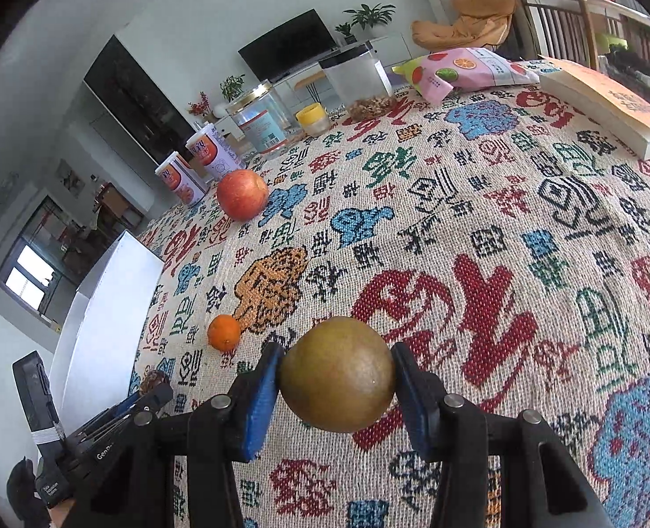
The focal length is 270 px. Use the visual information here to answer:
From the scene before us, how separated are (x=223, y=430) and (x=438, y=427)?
61 millimetres

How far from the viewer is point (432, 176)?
22.7 centimetres

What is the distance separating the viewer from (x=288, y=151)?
1.440ft

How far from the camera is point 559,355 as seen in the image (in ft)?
0.33

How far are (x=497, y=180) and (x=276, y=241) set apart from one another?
0.22 m

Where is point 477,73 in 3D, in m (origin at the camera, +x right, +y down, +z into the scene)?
(0.204, -0.267, 0.263)

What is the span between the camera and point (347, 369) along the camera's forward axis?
0.09 meters

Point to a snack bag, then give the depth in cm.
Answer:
(465, 72), 26.8 cm

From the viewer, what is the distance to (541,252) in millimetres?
139

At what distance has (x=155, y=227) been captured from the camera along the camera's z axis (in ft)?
2.14

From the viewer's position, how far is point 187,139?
2.78 meters

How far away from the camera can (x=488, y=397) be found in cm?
11.1

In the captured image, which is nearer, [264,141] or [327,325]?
[327,325]

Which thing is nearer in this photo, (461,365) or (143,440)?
(143,440)

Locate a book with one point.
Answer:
(611, 107)

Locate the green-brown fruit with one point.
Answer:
[337,374]

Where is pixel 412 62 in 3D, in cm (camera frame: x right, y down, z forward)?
(13.0, -31.5, 32.1)

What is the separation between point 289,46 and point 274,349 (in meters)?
2.94

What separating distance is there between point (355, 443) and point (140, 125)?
12.503 ft

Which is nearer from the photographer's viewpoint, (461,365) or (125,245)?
(461,365)
